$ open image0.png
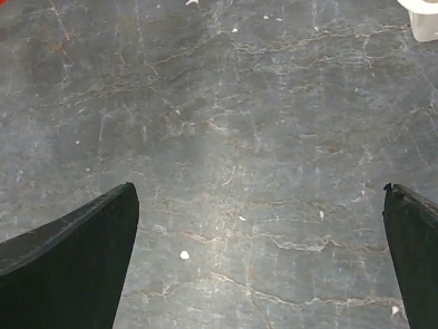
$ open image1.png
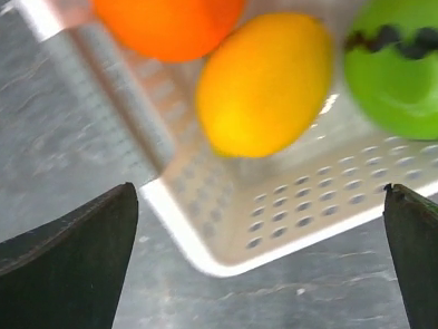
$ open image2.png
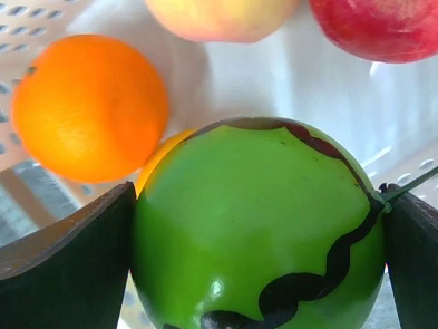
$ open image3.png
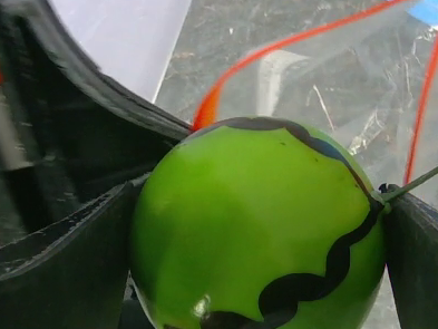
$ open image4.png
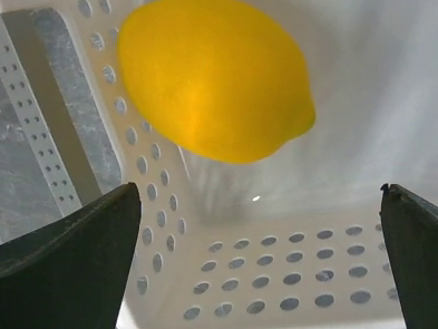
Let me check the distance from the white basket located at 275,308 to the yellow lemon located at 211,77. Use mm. ~99 millimeters
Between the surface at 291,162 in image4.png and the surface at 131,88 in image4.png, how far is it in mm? ~93 millimeters
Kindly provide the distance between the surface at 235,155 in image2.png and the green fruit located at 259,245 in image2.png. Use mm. ~24 millimeters
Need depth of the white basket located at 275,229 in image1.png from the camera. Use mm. ~233 millimeters
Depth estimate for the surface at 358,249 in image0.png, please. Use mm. ~296 millimeters
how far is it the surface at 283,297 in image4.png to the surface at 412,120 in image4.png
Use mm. ~105 millimeters
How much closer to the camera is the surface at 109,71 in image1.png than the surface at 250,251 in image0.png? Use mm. 114 millimeters
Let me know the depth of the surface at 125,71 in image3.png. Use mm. ~803 millimeters
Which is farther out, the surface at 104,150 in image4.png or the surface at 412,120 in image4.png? the surface at 104,150 in image4.png
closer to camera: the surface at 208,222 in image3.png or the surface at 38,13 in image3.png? the surface at 208,222 in image3.png
